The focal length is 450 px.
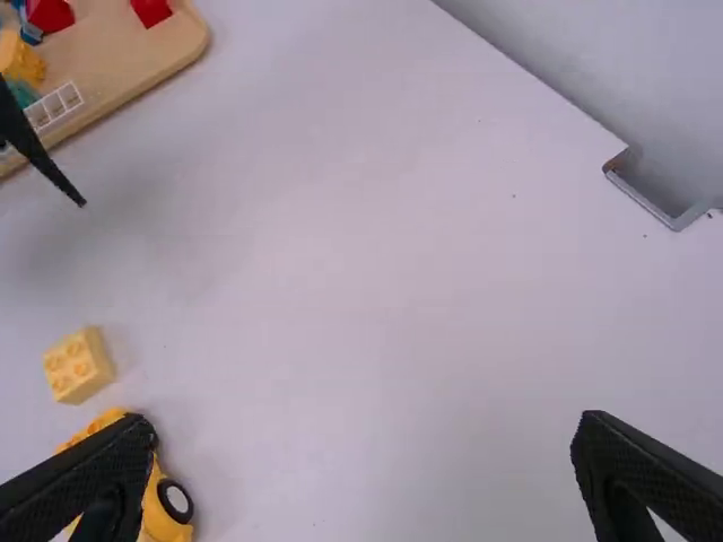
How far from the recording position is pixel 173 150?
1.240 ft

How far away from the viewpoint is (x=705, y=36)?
0.25 meters

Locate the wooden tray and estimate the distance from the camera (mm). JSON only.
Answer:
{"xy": [125, 62], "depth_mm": 432}

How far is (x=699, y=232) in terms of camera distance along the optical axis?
27.9 cm

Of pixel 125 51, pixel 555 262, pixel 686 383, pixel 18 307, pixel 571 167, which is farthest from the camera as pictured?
pixel 125 51

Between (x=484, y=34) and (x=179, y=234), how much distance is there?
12.70 inches

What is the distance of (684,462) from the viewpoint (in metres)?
0.07

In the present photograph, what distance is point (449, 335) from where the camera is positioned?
0.28 m

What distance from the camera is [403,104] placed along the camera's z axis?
0.36 m

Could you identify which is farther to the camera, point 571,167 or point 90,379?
point 571,167

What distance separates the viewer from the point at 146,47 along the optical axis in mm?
436

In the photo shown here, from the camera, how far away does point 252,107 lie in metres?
0.38

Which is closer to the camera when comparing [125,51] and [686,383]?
[686,383]

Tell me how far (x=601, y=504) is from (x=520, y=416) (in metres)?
0.18

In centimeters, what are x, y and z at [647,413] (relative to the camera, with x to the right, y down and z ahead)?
(15.7, 7.6, 24.1)

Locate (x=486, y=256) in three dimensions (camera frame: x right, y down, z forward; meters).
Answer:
(0.082, -0.013, 0.294)

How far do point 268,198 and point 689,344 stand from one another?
0.29m

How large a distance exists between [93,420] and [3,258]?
17.5cm
